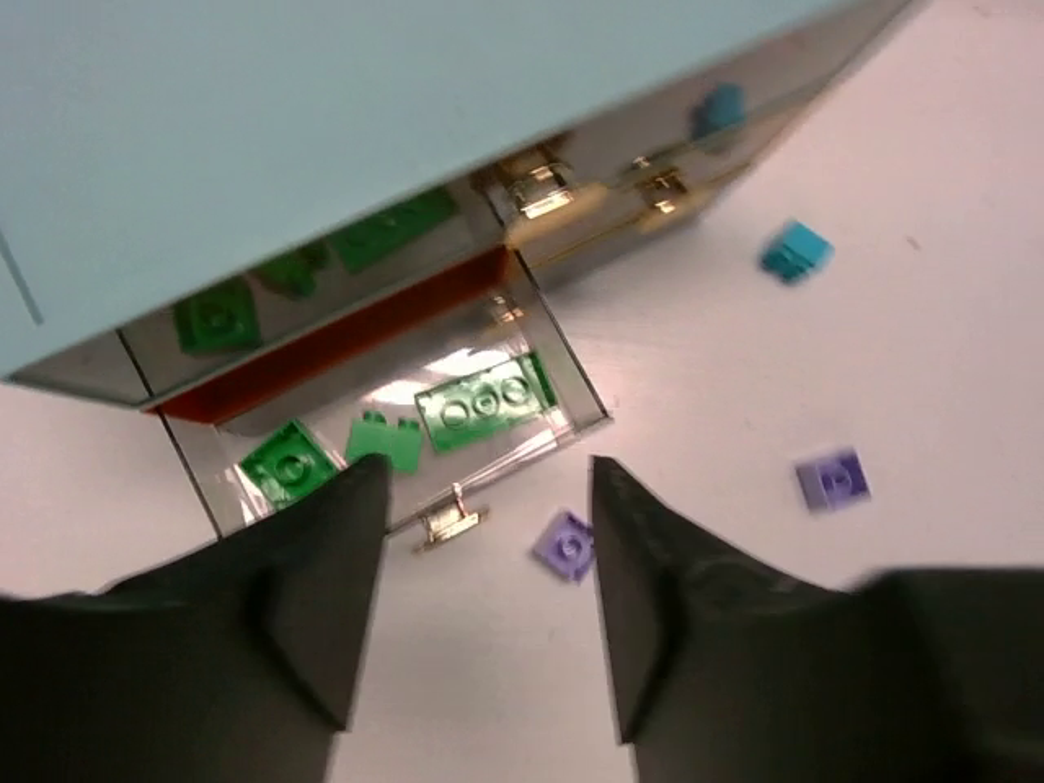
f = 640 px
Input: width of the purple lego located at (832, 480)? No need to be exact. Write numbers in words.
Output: four centimetres
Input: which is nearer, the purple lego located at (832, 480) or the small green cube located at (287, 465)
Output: the small green cube
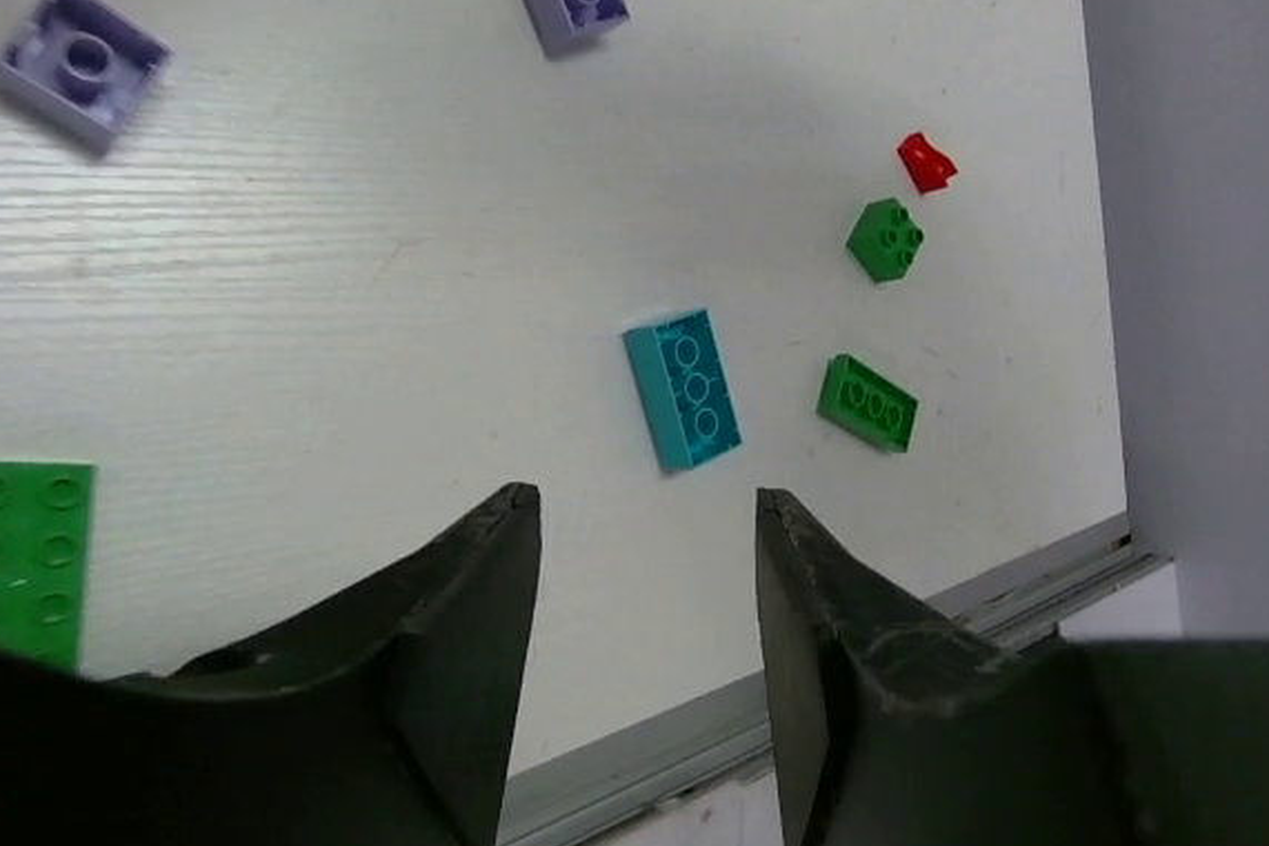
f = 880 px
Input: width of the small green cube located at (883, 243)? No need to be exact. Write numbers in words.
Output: four centimetres
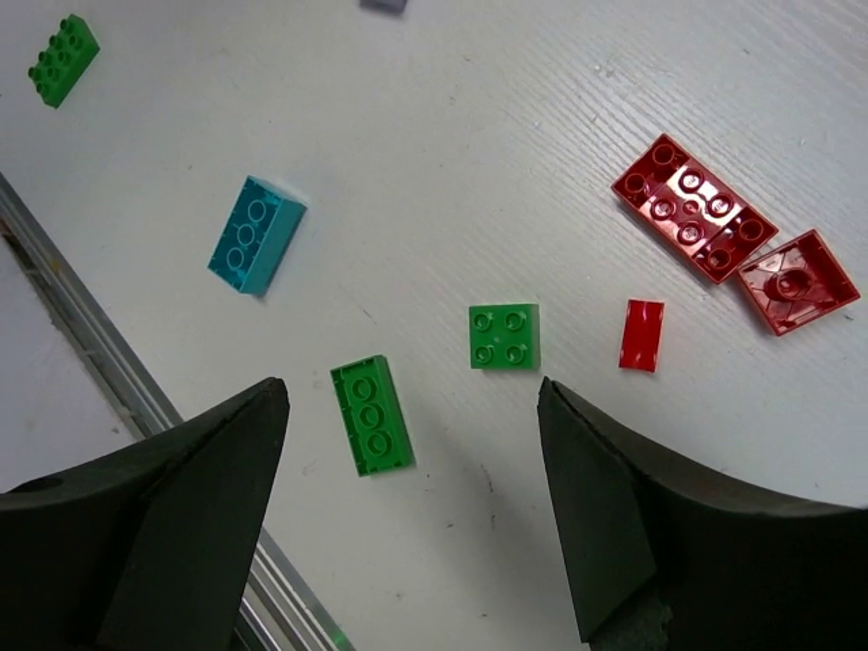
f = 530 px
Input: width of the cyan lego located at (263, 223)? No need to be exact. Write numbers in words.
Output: four centimetres
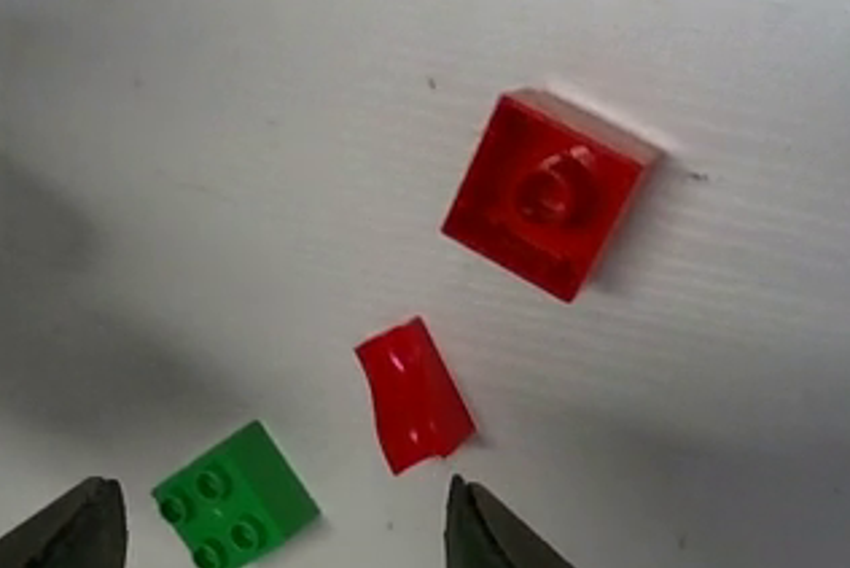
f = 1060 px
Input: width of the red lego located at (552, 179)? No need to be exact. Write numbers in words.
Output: three centimetres
